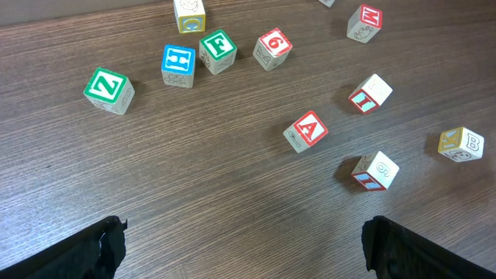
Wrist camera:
Distance from the claw tips to the cube at pixel (305, 129) is estimated at 17.5 centimetres.
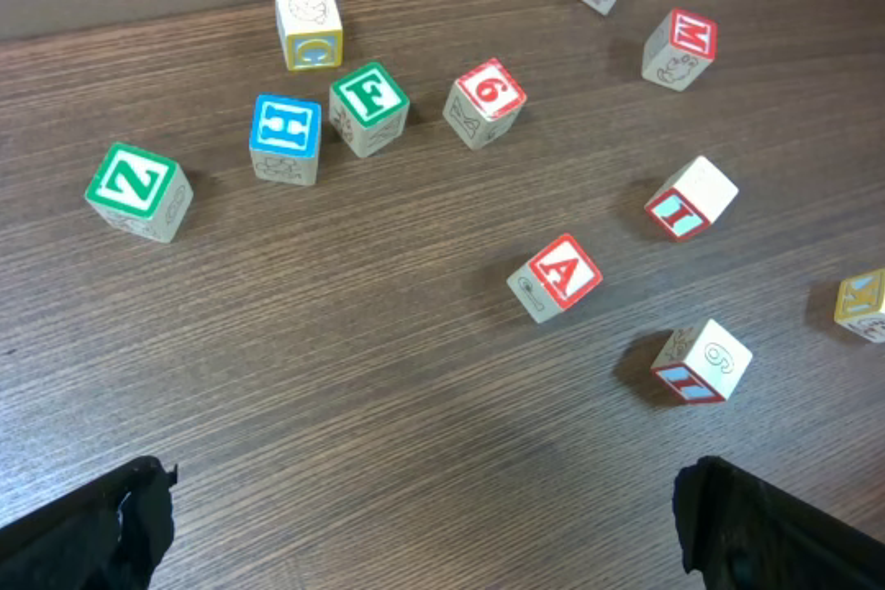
Distance from the claw tips to the yellow-faced cube at pixel (882, 307) is estimated at 31.4 centimetres.
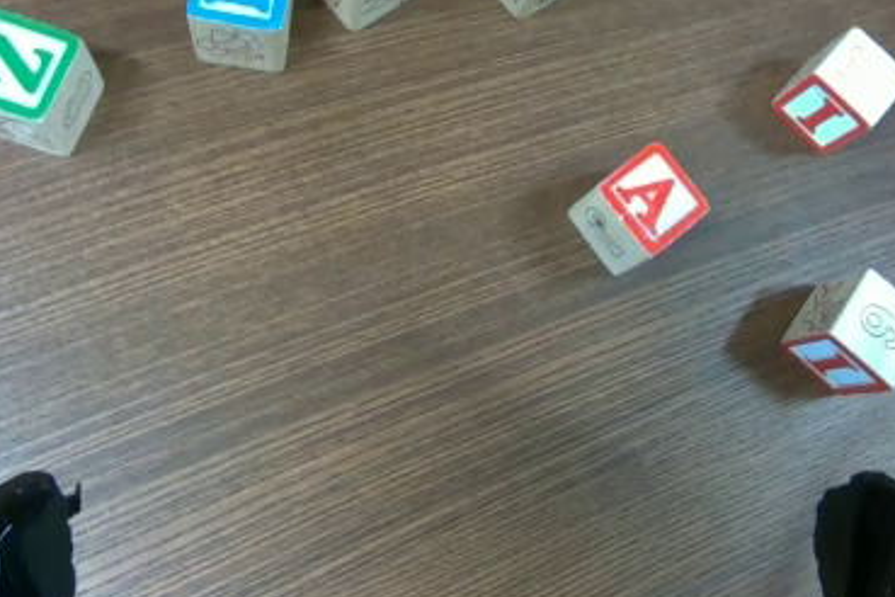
Distance from the claw tips to the small pale wooden alphabet cubes at pixel (653, 207) is estimated at 18.1 centimetres.
